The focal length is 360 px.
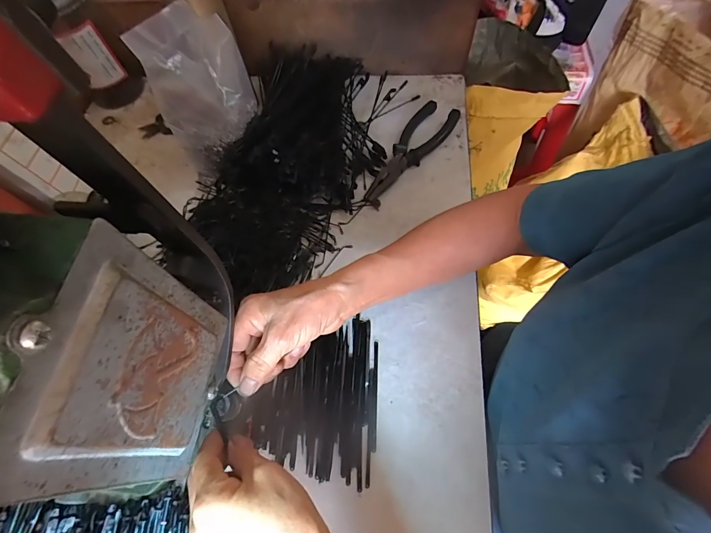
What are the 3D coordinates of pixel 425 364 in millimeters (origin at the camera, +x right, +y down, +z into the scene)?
(69, 97, 352)

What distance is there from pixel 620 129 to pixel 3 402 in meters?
1.058

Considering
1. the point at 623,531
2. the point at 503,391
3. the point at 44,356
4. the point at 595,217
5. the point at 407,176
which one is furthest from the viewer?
the point at 407,176

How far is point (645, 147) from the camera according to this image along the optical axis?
2.568 ft

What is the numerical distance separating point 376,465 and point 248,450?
0.396 ft

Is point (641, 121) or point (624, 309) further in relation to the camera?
point (641, 121)

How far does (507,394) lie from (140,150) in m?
0.549

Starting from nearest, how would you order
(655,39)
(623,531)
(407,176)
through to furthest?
(623,531), (407,176), (655,39)

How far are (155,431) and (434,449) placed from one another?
0.243 meters

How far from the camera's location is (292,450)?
0.324m

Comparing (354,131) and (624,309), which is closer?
(624,309)

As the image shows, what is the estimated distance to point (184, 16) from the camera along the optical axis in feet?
1.216

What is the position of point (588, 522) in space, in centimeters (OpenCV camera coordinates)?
(13.2, 14.6, 20.2)

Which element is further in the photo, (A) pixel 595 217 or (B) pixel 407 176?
(B) pixel 407 176

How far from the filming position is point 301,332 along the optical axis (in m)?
0.278

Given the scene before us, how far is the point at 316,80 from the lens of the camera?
0.491 metres

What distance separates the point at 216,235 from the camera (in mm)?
403

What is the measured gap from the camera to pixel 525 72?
0.704 metres

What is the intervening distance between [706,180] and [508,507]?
0.806 ft

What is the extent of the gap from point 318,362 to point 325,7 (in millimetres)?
455

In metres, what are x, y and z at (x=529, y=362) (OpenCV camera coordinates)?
(0.133, 0.074, 0.272)

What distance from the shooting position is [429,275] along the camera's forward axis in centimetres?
32.8

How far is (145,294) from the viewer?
0.148 m
